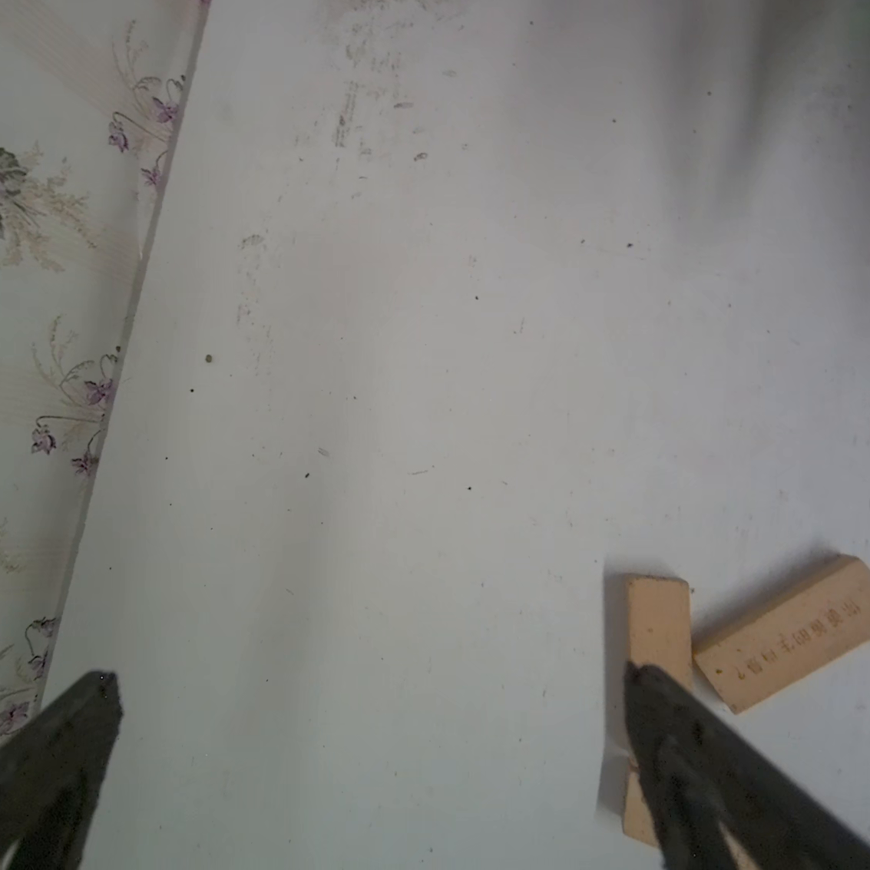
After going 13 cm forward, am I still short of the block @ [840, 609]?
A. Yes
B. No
B
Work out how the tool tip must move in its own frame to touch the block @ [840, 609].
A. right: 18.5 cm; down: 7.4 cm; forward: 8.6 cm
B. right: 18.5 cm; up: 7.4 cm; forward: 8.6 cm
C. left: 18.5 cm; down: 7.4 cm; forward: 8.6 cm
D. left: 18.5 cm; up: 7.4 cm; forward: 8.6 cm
A
